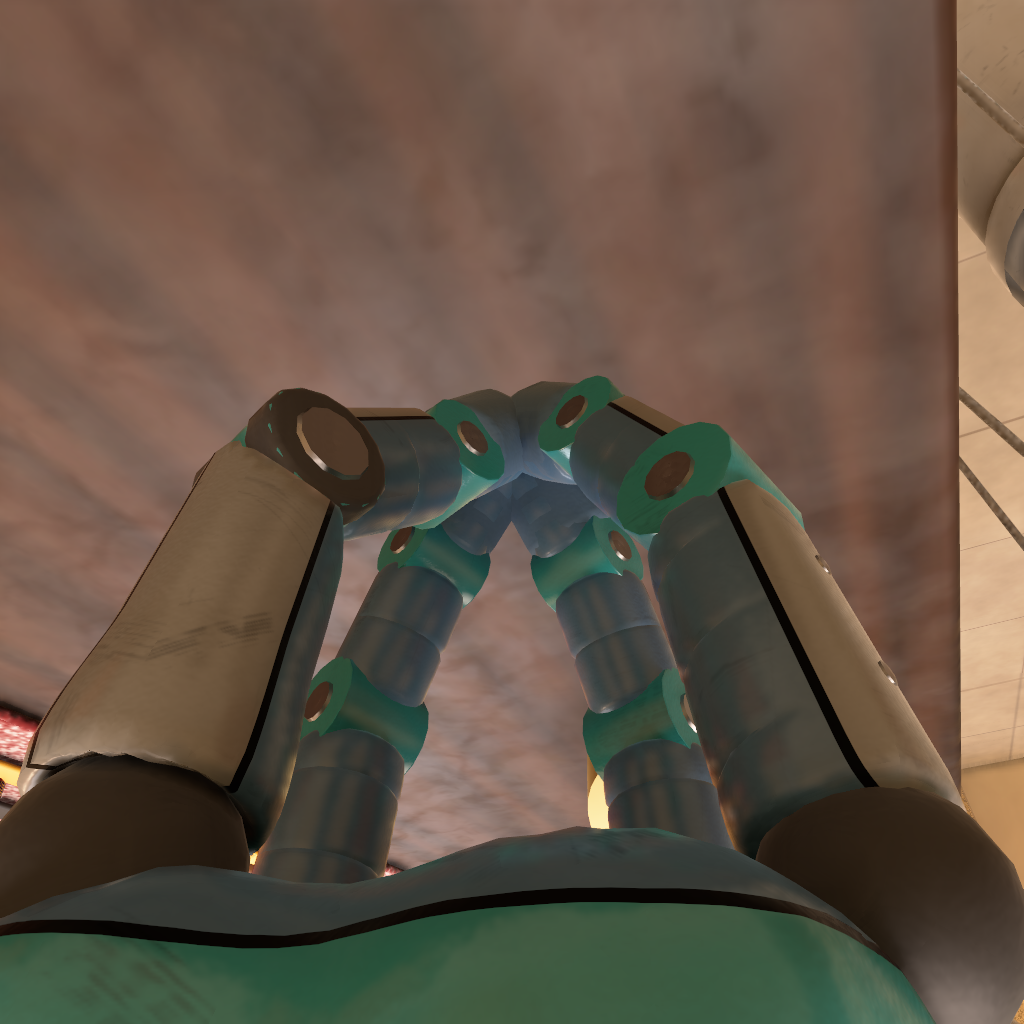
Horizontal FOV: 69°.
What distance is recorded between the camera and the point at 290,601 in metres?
0.060

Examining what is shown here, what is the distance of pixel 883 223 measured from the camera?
20.7 centimetres

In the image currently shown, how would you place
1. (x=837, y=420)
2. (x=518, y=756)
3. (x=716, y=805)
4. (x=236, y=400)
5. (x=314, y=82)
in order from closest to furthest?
(x=716, y=805), (x=314, y=82), (x=236, y=400), (x=837, y=420), (x=518, y=756)

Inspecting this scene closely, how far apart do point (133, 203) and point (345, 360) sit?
70 mm

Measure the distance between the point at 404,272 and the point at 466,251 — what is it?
0.063 feet

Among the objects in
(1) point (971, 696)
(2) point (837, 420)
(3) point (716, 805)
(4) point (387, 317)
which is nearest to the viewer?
(3) point (716, 805)

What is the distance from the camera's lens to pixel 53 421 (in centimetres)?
25.0

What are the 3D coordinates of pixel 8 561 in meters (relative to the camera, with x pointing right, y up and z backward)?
(-0.210, -0.021, -0.307)

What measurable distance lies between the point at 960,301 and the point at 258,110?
1292mm

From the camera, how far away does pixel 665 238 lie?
0.208m

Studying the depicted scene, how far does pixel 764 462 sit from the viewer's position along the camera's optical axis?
0.282 meters

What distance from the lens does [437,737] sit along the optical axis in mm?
465

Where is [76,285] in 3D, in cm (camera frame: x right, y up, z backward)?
(-12.5, 6.5, -21.1)

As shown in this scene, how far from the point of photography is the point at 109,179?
0.188 m

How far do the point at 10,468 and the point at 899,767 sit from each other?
0.302 meters

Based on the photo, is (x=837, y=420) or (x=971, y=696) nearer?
(x=837, y=420)

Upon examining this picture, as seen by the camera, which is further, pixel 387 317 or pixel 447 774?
pixel 447 774

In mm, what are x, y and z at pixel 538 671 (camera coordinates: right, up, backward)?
(15, -87, -403)

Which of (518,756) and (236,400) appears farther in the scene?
(518,756)

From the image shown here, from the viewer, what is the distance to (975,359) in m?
1.274

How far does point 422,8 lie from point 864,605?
1.058 ft

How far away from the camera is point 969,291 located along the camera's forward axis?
3.825 feet

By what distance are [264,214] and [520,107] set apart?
7.3 cm
